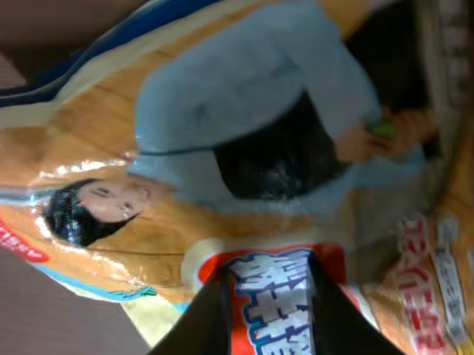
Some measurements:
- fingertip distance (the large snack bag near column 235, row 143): 4.5 centimetres
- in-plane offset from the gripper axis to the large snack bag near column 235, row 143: 0.6 centimetres to the left, then 4.4 centimetres up
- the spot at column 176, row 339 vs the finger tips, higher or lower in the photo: lower
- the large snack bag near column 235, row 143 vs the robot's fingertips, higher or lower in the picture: higher
